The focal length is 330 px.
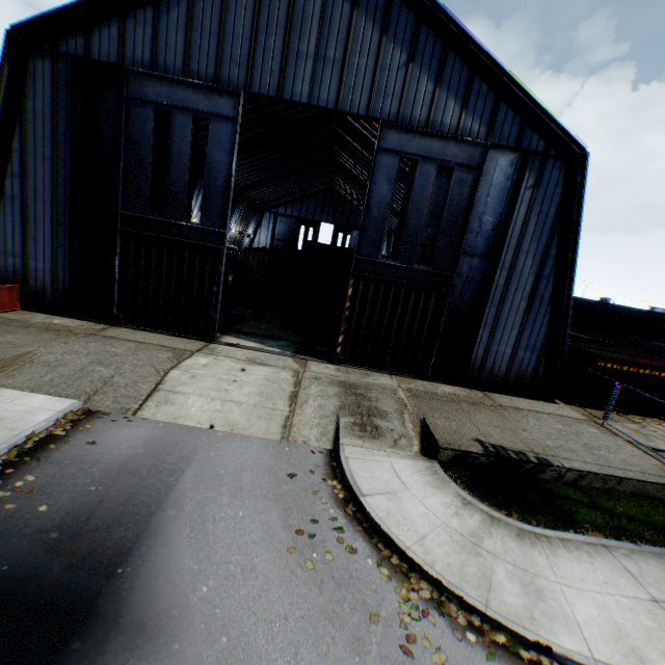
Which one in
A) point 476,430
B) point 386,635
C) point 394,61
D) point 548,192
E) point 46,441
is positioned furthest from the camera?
point 548,192

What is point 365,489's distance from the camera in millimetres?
8172

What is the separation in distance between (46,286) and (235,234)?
36.7m

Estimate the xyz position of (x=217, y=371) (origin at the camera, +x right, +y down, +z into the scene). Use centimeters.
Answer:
(-426, 145, 1234)

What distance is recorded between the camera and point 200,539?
6238 mm

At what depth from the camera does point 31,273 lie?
15.0 m

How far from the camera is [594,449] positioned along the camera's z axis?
11.8 meters

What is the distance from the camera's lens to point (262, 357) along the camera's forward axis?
14734 mm

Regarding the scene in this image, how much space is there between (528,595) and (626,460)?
8285 mm

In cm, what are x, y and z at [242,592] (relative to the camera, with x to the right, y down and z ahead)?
(-147, 426, 544)

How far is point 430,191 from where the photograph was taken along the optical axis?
46.3 feet

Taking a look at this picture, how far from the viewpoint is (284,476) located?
27.6 ft

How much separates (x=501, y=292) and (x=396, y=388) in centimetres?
663

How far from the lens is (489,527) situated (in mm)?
7707

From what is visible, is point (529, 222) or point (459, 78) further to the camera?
point (529, 222)

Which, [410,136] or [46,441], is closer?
[46,441]

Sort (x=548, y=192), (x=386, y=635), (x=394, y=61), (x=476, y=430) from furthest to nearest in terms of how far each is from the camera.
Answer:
(x=548, y=192)
(x=394, y=61)
(x=476, y=430)
(x=386, y=635)

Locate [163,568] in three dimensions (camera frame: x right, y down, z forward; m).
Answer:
(-2.84, 3.97, 5.59)

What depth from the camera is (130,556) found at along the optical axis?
18.7 feet

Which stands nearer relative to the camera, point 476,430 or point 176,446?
point 176,446

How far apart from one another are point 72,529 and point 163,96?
1511cm

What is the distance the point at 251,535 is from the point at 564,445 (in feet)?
36.1

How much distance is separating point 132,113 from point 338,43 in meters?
8.72
